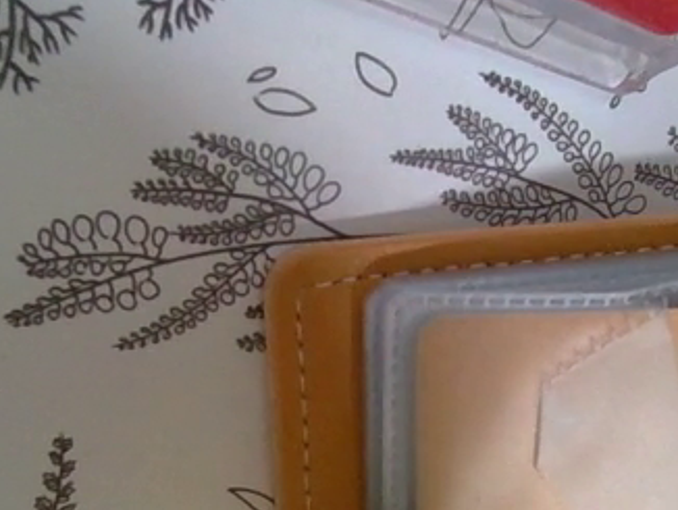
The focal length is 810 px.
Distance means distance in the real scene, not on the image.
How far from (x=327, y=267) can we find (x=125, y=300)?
21mm

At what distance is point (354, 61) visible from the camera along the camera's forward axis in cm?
8.4

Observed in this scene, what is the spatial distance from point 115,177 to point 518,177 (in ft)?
0.148

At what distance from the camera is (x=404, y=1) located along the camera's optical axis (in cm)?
8.4

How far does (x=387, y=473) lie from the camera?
86mm

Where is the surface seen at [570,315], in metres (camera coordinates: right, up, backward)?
(0.024, -0.006, -0.084)

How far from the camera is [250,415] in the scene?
87 millimetres

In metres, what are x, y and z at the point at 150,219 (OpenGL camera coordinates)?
(-0.018, 0.003, -0.079)

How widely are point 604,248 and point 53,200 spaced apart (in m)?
0.059

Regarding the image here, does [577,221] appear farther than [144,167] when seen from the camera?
Yes

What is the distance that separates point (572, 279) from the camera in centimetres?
8.6

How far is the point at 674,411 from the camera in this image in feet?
0.280

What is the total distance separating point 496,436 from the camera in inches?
3.37

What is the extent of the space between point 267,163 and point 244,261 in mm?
10

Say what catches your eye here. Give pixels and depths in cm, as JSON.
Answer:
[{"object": "pale credit card", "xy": [616, 419], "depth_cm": 8.6}, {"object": "worktop", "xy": [13, 107], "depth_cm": 7.3}, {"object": "tan-orange card holder", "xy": [325, 398], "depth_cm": 8.6}]

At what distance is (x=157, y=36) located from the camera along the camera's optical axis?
0.250 feet
